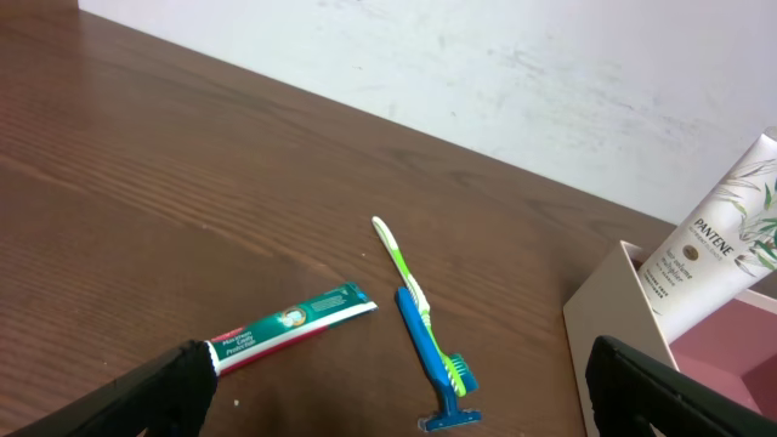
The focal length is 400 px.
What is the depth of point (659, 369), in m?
0.074
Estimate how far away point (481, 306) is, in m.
0.350
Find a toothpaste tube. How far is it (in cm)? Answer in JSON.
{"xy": [255, 340], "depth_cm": 23.7}
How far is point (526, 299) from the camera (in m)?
0.376
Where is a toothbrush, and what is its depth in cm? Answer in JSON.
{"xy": [459, 375], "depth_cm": 27.2}
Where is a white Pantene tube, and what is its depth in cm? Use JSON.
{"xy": [716, 255], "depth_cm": 24.9}
